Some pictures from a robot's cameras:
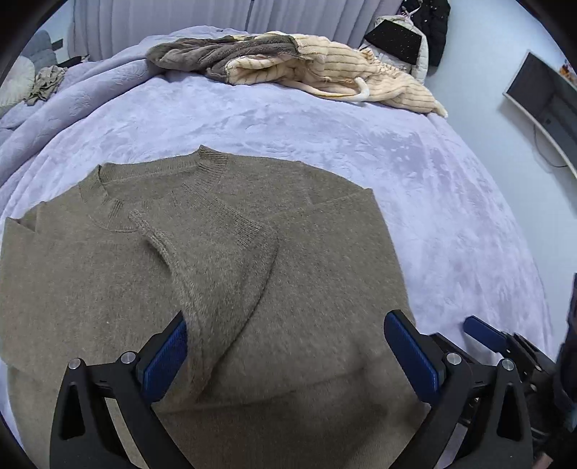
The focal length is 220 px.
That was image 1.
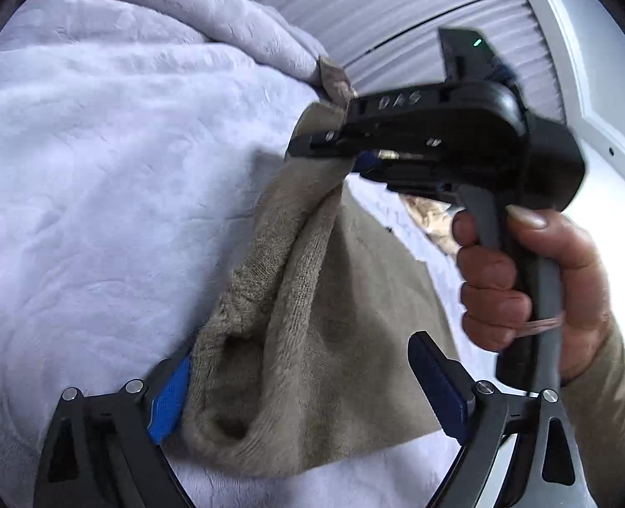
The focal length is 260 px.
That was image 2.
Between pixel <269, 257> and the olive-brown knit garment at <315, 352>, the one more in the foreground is pixel <269, 257>.
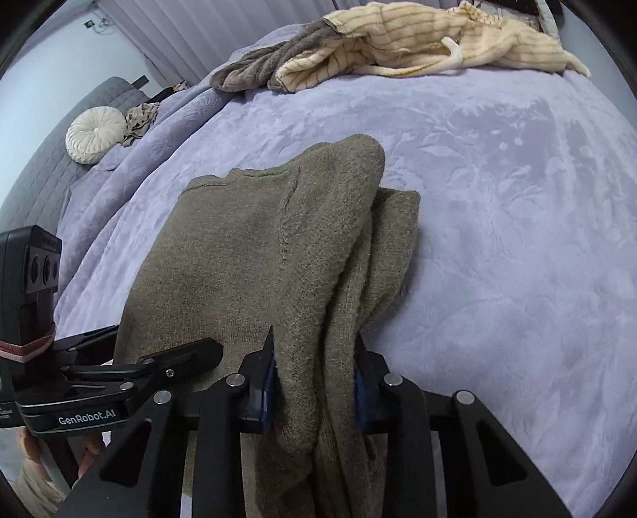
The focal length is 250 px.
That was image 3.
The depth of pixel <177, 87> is 133.5 cm.
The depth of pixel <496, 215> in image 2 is 10.2 cm.
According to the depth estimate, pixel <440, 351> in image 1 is 6.6 cm from the camera.
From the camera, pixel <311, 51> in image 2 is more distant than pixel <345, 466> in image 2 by 37.3 cm.
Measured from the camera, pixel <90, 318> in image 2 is 6.7 cm away.
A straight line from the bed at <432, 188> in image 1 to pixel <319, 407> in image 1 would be 32.2 cm long.
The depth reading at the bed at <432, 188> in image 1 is 28.2 cm.
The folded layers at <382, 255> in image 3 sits 11.5 cm from the camera.
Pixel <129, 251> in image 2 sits 9.2 cm from the camera.
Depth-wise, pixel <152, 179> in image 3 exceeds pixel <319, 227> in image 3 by 28.7 cm.
